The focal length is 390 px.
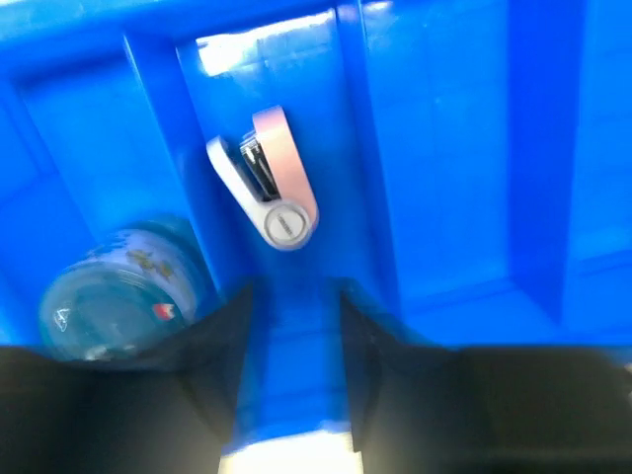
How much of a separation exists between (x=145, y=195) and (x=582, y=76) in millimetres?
214

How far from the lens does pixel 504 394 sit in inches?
1.22

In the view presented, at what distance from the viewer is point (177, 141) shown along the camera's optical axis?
0.538 feet

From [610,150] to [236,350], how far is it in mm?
238

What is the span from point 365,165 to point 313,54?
0.061 m

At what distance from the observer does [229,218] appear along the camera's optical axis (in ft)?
0.718

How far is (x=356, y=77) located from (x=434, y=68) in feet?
0.143

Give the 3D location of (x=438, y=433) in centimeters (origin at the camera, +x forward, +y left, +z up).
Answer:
(4.4, -1.5, -2.2)

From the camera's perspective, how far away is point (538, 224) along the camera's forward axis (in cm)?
20.6

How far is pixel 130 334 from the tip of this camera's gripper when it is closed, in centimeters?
7.9

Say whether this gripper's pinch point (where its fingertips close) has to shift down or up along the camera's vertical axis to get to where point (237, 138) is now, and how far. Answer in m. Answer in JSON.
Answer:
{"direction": "up", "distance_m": 0.071}

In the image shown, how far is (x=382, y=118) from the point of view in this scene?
0.675ft

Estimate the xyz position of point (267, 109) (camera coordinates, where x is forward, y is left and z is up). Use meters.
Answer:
(0.200, 0.021, 0.068)

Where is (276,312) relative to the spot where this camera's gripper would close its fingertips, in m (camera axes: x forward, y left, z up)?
(0.107, 0.016, -0.031)

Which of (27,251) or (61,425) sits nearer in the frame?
(61,425)

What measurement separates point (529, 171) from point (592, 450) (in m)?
0.205

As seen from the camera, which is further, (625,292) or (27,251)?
(625,292)

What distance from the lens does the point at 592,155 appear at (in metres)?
0.222

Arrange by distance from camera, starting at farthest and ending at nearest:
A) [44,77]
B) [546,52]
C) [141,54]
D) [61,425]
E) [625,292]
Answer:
[625,292]
[44,77]
[546,52]
[141,54]
[61,425]

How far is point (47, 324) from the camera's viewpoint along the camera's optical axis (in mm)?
165

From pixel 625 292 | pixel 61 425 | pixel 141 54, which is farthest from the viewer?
pixel 625 292

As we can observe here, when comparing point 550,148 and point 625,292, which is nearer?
point 550,148

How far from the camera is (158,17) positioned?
0.132 metres

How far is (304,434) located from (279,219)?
0.107m

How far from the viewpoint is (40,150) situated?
19.7 cm

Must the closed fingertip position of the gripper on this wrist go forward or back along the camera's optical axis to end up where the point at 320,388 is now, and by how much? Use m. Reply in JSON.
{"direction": "forward", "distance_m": 0.053}

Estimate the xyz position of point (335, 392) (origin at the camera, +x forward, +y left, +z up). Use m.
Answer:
(0.198, -0.014, -0.078)
